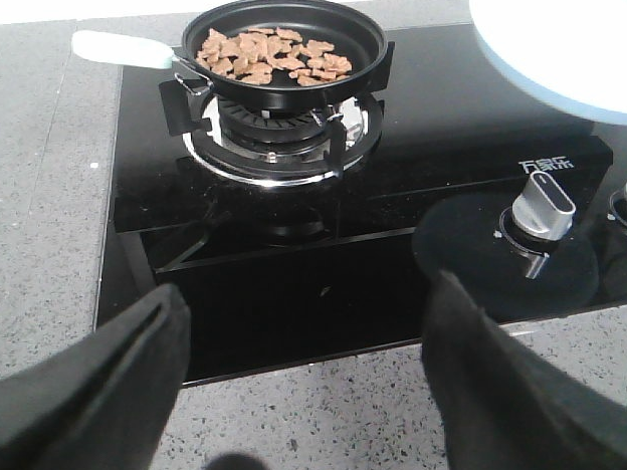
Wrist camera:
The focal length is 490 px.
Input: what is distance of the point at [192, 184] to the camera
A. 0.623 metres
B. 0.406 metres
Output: B
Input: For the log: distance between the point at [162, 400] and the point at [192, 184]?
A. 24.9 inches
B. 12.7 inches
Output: B
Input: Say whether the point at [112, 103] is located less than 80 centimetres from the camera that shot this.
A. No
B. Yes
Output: B
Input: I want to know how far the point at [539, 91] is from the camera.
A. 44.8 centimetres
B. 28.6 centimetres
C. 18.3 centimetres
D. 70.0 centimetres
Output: B
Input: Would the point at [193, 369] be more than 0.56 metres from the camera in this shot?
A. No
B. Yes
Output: A
